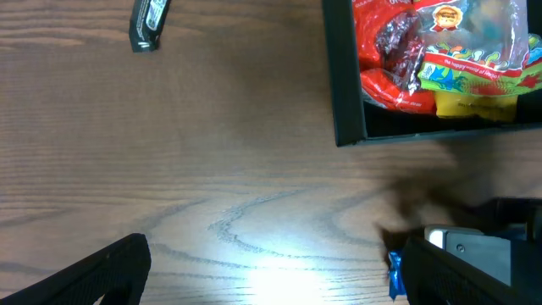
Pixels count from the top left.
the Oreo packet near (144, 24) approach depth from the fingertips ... 23.8 cm
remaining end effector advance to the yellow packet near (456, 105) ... 18.1 cm
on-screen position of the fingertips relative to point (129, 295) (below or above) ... above
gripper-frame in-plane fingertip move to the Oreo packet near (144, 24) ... left: 13.2 cm and up: 6.7 cm
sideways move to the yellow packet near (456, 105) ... right: 17.3 cm
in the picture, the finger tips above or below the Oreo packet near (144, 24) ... below
